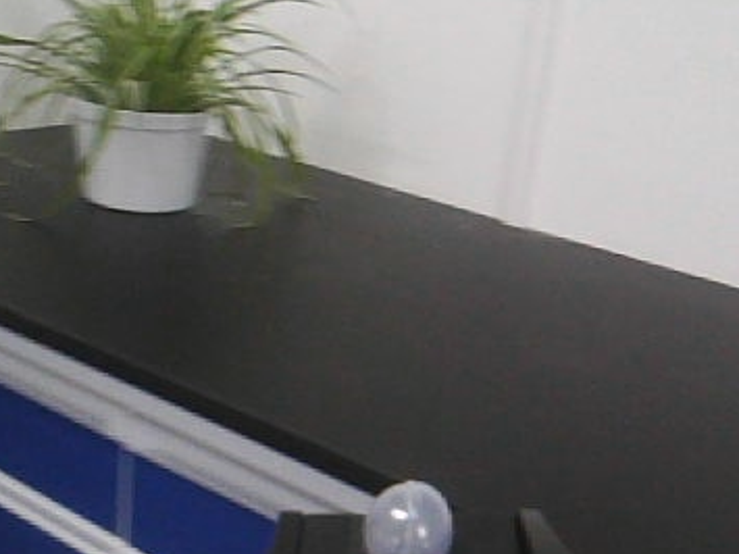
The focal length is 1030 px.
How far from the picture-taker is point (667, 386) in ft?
3.23

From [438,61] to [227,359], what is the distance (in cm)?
73.4

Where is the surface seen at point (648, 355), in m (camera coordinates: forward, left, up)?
(1.053, -0.289, -0.082)

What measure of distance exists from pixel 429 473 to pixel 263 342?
26.3 cm

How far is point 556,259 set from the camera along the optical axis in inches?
52.72

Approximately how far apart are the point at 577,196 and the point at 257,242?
468mm

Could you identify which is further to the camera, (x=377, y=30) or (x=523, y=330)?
(x=377, y=30)

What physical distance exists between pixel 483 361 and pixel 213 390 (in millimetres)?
271

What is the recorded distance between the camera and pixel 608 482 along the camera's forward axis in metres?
0.79

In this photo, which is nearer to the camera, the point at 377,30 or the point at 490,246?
the point at 490,246

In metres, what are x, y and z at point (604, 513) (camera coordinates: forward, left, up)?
(0.745, -0.173, -0.175)

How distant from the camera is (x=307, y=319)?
1037mm

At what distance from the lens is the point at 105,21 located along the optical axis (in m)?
1.26

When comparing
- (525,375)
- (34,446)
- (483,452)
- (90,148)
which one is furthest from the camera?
(90,148)

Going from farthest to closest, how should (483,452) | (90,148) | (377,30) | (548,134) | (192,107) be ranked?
1. (377,30)
2. (548,134)
3. (192,107)
4. (90,148)
5. (483,452)

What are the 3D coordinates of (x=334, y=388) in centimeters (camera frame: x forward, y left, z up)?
(89.4, 3.1, -9.8)

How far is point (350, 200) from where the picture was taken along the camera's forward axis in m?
1.49

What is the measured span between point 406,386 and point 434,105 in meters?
0.71

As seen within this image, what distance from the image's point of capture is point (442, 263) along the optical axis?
4.145 feet

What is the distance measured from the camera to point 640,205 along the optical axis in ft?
4.54

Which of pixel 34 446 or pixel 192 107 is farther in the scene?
pixel 192 107

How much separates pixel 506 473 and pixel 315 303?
365 mm

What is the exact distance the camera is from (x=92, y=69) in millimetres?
1246
